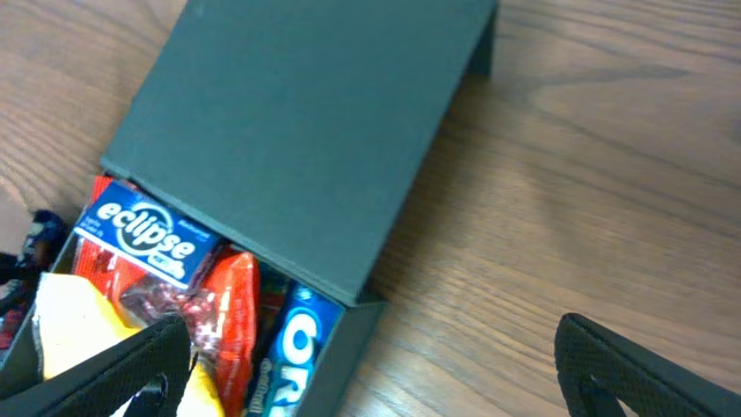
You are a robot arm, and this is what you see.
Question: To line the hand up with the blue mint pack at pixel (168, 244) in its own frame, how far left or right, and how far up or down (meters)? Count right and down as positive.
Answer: (-0.119, 0.042)

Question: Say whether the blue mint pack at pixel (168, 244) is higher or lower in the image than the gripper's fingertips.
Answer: higher

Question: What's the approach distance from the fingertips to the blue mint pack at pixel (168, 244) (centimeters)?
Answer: 12.0

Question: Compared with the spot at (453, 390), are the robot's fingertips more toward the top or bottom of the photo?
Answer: top

